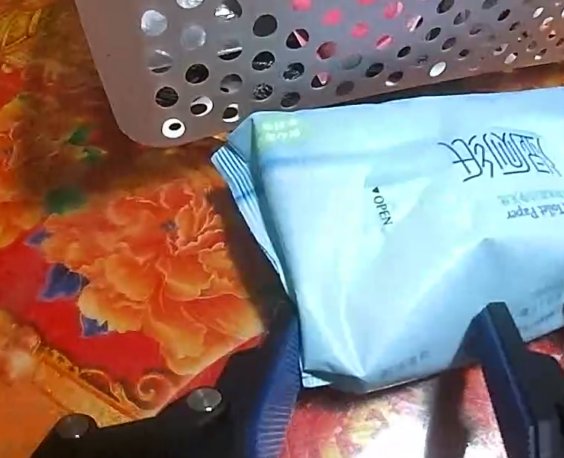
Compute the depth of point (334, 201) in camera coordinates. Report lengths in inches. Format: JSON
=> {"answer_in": 5.1}
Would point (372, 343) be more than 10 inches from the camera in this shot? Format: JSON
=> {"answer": false}
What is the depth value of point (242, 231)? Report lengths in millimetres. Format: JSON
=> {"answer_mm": 165}
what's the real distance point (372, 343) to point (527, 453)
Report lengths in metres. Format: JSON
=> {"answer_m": 0.051}
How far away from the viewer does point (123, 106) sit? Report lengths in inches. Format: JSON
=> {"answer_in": 6.1}
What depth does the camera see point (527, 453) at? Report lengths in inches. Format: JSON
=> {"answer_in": 2.6}
